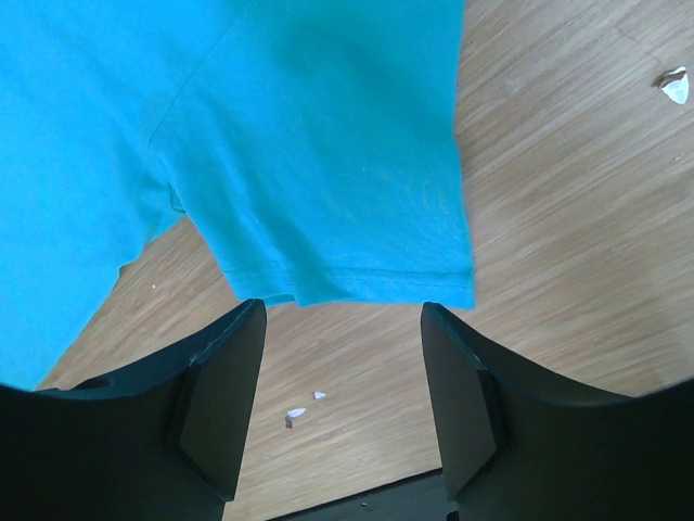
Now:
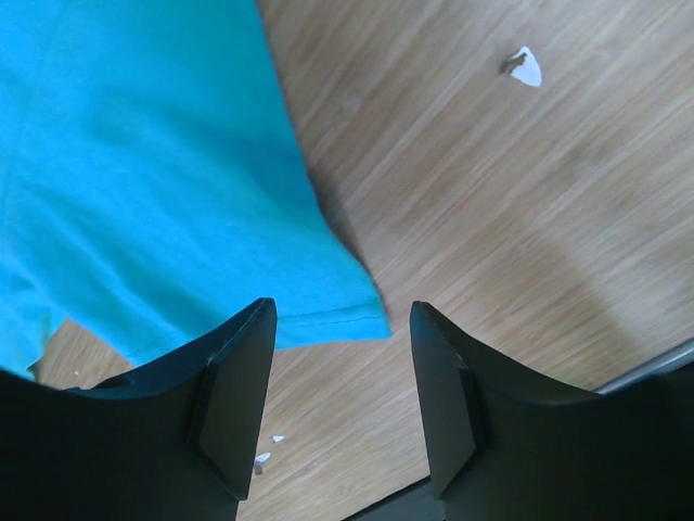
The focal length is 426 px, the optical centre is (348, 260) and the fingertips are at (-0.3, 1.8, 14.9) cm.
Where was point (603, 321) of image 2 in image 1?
[667, 338]
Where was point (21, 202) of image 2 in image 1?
[188, 105]
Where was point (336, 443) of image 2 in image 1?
[374, 411]
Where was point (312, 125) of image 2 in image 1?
[473, 96]
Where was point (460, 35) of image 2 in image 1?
[631, 44]
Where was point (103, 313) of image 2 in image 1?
[221, 225]
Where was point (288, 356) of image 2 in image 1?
[364, 311]
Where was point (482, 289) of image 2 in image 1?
[567, 282]
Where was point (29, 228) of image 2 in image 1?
[187, 130]
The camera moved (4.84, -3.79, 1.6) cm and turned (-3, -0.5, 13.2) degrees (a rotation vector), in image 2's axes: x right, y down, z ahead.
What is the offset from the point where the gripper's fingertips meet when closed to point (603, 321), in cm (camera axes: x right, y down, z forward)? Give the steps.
Match in image 1: (667, 338)
Lens distortion: small
Without the rotation = (667, 338) rotated by (3, 0.5, -13.2) degrees = (679, 241)
Disparity in y = 241 - 321 = -80 px
Pixels from centre = 241 - 260 = -19 px
Depth = (focal length · move down - pixels from centre · move ahead) / disparity = (426 · (-3.79) - (-19) · 1.6) / (-80) = (-1614.54 - (-30.4)) / (-80) = -1584.14 / (-80) = 19.8 cm
Right of the camera ≈ 12.0 cm
Down from the camera ≈ 2.9 cm
From the fingertips = (right, down, depth) - fingertips = (12.0, 2.9, 19.8) - (-0.3, 1.8, 14.9) = (12.3, 1.1, 4.9) cm
Would closing now pinch that exact spot? no
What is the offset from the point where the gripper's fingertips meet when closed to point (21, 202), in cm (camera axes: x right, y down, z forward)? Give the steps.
Match in image 1: (188, 105)
Lens distortion: small
Without the rotation = (188, 105) rotated by (3, 0.5, -13.2) degrees = (155, 121)
Disparity in x = 155 - 21 = 134 px
Pixels from centre = 155 - 348 = -193 px
Depth = (focal length · move right - pixels from centre · move ahead) / disparity = (426 · 4.84 - (-193) · 1.6) / 134 = (2061.84 - (-308.8)) / 134 = 2370.64 / 134 = 17.7 cm
Right of the camera ≈ -13.8 cm
Down from the camera ≈ -2.4 cm
From the fingertips = (right, down, depth) - fingertips = (-13.8, -2.4, 17.7) - (-0.3, 1.8, 14.9) = (-13.5, -4.2, 2.8) cm
Would closing now pinch that exact spot? no
